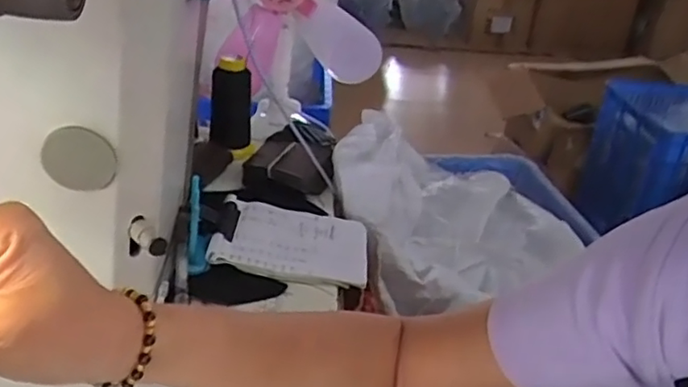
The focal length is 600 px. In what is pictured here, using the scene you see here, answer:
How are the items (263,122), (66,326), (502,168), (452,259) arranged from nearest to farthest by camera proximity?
(66,326), (263,122), (452,259), (502,168)

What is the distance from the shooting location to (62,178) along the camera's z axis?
16.03 inches

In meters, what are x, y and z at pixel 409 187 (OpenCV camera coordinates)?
(0.072, -0.007, 0.661)

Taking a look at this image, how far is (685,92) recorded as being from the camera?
1453 millimetres

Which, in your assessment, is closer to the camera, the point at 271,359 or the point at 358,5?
the point at 271,359

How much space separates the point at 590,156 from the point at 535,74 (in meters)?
0.310

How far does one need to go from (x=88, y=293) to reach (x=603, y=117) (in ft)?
4.598

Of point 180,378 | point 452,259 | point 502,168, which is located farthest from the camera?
point 502,168

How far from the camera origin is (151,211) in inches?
17.82

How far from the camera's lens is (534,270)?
34.13 inches

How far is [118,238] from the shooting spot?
44.8 cm

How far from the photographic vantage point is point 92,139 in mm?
395

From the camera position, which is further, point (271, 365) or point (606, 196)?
point (606, 196)

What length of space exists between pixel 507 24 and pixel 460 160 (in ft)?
4.995

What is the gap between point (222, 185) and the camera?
0.665 meters

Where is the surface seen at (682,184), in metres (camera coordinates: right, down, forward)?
(0.703, -0.019, 1.250)

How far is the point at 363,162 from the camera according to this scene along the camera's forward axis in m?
0.620

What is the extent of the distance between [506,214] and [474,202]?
0.054 meters

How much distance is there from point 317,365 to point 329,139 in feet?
1.452

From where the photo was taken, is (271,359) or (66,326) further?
(271,359)

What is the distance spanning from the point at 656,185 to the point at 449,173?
0.505 m

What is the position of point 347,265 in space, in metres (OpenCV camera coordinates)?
(0.003, 0.067, 0.556)

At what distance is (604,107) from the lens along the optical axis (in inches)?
56.02
